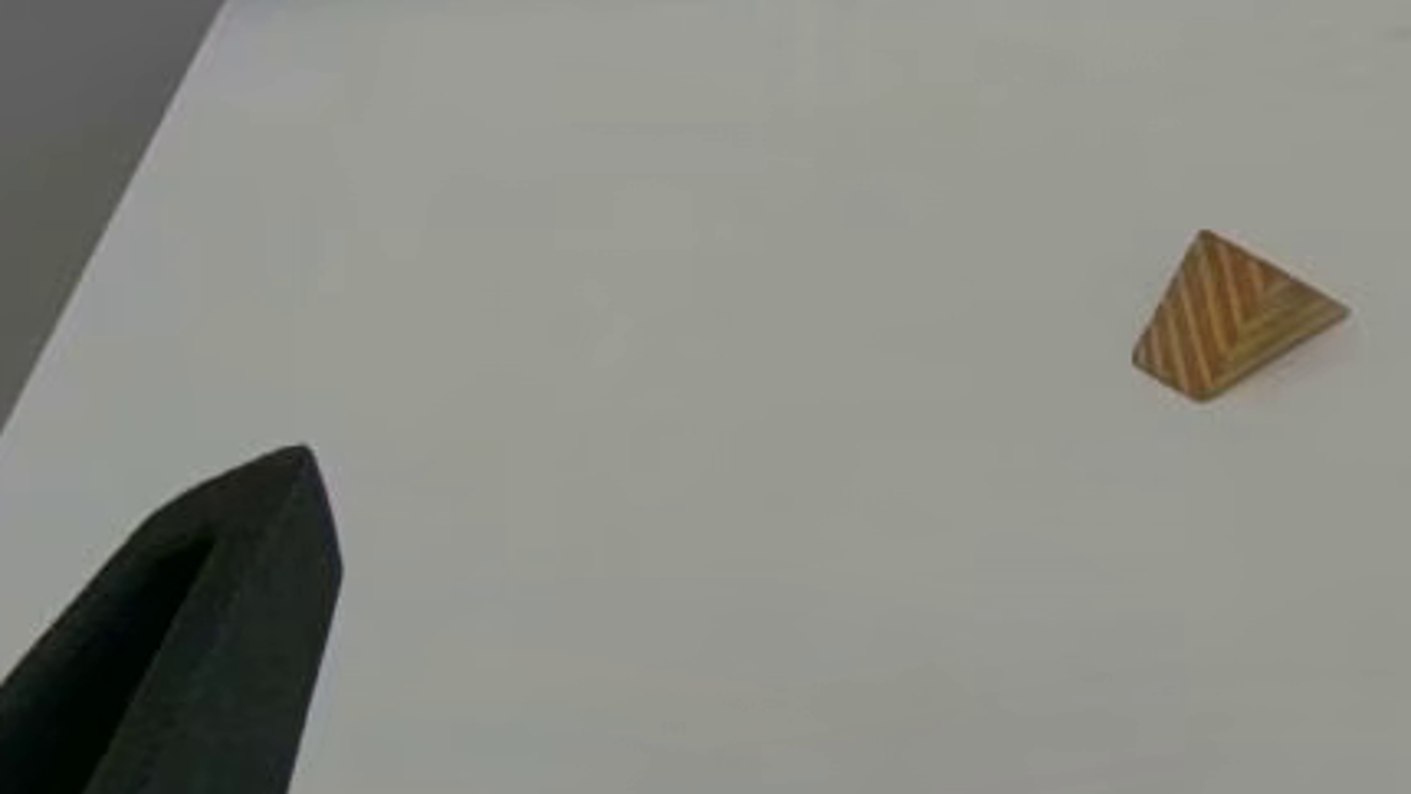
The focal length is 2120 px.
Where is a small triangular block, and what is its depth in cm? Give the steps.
Position in the image: (1232, 316)
Opposite edges: (1196, 402), (1276, 266)
Apparent span = √((1276 - 1196)² + (402 - 266)²) = 158 px
True span ≈ 3.6 cm
Depth = focal length · true span / apparent span = 2120 · 3.6 / 158 = 48.3 cm
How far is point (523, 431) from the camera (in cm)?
48.8
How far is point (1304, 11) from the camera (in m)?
0.600
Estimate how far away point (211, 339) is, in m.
0.533
